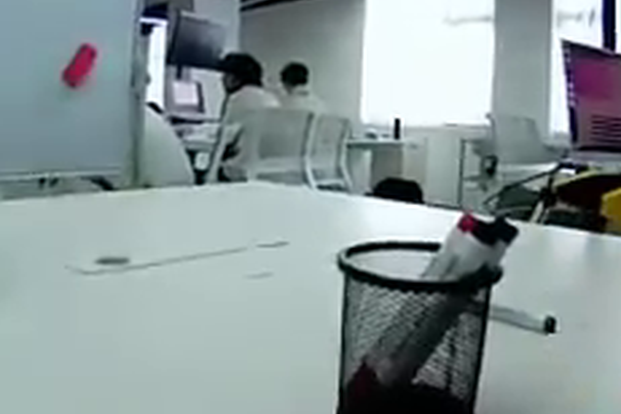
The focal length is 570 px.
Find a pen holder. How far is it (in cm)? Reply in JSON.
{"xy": [412, 332], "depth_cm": 27.2}
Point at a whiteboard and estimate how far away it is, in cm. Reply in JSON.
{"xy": [6, 14], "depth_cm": 117.6}
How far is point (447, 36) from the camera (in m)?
5.378
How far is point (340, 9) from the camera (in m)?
5.937
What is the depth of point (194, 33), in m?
3.705
